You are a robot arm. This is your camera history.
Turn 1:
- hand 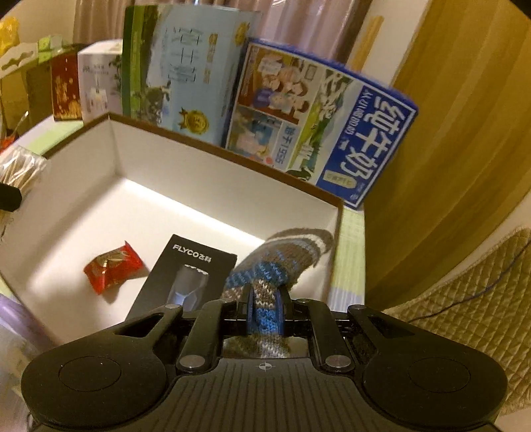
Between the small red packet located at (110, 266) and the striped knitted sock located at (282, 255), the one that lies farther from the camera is the small red packet.
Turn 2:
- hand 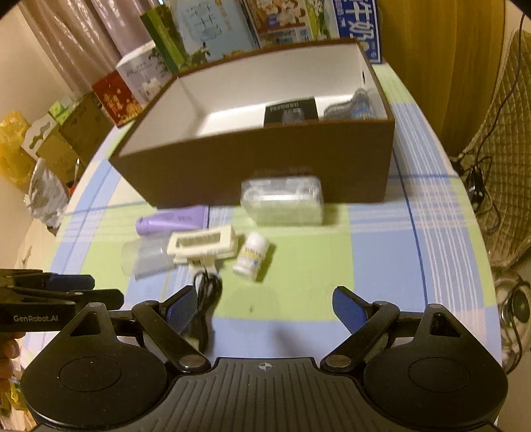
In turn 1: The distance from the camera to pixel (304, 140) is 39.4 cm.
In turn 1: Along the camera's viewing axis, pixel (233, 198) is 30.9 cm out.
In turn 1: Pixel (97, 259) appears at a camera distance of 23.6 cm.
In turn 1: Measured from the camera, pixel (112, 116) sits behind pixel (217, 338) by 21.0 cm.
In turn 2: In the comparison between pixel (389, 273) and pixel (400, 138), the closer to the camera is pixel (389, 273).
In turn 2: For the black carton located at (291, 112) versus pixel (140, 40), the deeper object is pixel (140, 40).
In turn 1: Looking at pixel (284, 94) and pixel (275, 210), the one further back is pixel (284, 94).
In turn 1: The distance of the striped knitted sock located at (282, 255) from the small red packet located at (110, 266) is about 20.3 cm.
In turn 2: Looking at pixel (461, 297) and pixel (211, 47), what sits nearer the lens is pixel (461, 297).
